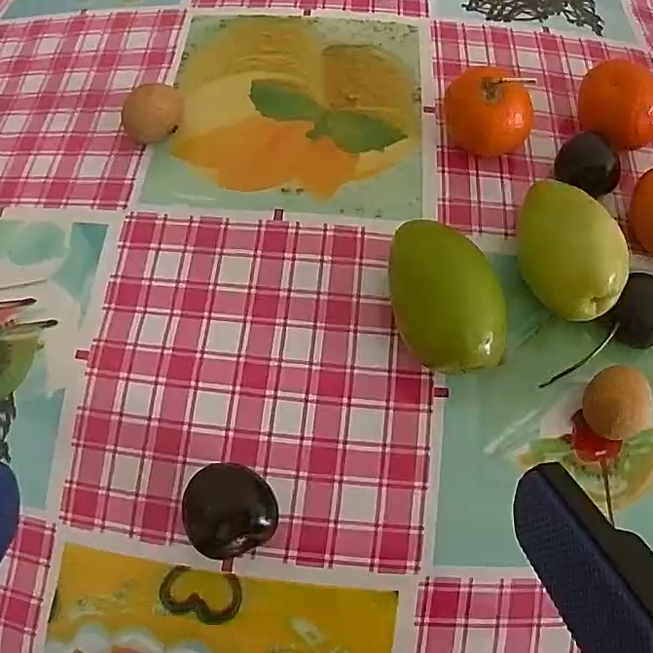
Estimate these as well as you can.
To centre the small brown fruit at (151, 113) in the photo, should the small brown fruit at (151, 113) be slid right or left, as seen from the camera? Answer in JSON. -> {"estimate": "right"}
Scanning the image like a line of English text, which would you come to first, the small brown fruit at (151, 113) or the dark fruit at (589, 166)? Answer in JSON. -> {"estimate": "the small brown fruit"}
